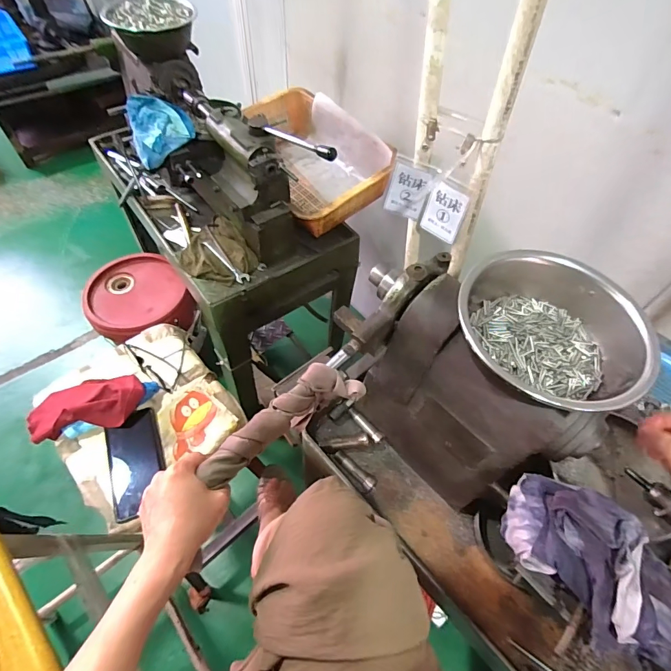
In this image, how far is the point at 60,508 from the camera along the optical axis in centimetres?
120.6

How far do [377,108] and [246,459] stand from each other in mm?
991

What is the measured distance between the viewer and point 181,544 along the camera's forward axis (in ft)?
1.150

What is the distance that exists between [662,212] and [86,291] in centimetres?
138.9

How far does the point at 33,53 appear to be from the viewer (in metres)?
1.908

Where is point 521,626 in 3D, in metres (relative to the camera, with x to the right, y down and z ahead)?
(0.247, 0.384, 0.528)

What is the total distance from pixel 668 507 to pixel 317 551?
34.5 cm

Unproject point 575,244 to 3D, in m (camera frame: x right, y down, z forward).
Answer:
(0.466, -0.178, 0.778)

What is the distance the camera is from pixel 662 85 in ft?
1.870

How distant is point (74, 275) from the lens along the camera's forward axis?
71.53 inches

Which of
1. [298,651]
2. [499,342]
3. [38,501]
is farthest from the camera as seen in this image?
[38,501]

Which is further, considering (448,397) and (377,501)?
(377,501)

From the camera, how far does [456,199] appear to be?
58.1 centimetres

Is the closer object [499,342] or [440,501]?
[499,342]

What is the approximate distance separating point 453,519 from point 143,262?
3.938 ft

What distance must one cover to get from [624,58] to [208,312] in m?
0.800

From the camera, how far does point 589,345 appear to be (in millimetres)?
424

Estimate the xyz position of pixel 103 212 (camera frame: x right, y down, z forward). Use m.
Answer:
(-1.190, -0.631, 2.047)

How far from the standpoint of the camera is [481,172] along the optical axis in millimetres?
537

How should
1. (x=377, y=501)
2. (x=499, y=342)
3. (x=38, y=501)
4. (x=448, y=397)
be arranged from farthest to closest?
(x=38, y=501), (x=377, y=501), (x=448, y=397), (x=499, y=342)

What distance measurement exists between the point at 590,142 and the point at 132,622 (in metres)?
0.887

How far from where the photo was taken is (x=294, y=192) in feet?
3.219

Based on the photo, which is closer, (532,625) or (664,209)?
(532,625)
